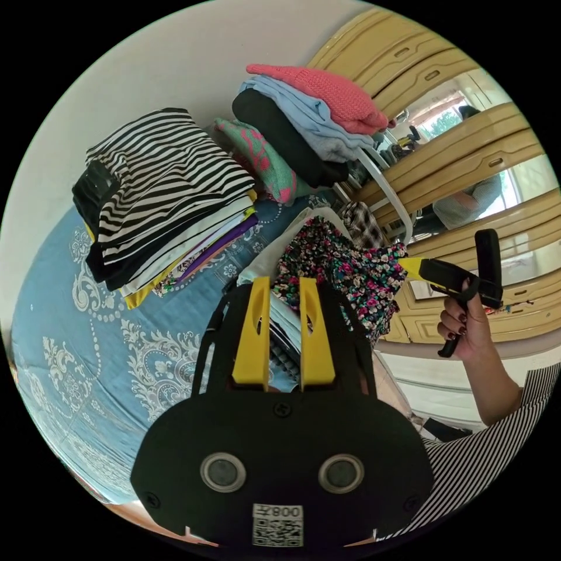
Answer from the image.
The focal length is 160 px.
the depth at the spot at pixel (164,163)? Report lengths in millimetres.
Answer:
About 328 millimetres from the camera.
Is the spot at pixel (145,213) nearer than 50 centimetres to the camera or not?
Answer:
Yes.
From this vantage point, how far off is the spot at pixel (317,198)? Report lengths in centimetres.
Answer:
Around 87.8 centimetres.
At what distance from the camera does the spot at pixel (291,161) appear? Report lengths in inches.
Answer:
Depth: 20.1 inches.
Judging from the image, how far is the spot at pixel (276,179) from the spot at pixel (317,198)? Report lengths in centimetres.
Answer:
I'd say 40.5 centimetres.
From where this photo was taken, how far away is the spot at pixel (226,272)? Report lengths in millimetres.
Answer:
Roughly 634 millimetres from the viewpoint.
